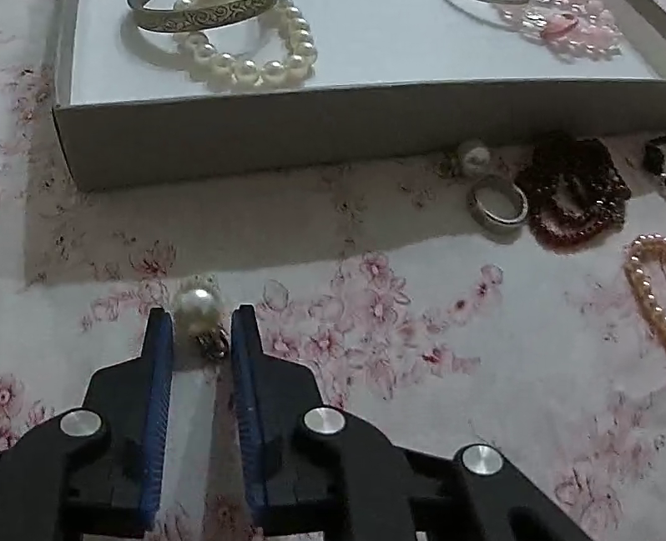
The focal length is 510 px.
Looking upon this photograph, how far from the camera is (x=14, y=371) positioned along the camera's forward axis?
112mm

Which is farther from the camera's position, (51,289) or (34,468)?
(51,289)

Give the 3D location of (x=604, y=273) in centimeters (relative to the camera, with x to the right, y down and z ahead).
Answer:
(9.9, 0.4, 16.7)

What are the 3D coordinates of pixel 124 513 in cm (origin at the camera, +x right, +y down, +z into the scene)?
(-2.5, 3.4, 6.0)

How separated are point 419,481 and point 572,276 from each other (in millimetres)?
116

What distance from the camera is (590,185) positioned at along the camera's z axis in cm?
18.3

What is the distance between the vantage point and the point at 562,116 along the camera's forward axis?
0.592ft

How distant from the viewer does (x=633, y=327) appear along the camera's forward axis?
157mm

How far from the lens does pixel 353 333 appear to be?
0.138m

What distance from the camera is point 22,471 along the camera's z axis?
5.7 cm

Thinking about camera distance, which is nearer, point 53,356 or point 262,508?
point 262,508

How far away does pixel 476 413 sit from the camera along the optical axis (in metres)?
0.133

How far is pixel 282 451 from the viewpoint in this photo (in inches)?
2.95

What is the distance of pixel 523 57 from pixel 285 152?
149mm

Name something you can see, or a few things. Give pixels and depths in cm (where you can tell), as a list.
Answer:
- brass cuff (204,0)
- grey tray (370,142): 16.1 cm
- small pearl ornament (199,304): 12.7 cm
- white pearl bracelet (270,72)

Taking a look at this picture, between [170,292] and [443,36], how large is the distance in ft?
0.579

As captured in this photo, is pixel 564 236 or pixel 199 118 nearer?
pixel 199 118

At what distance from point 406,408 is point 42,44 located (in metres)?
0.200
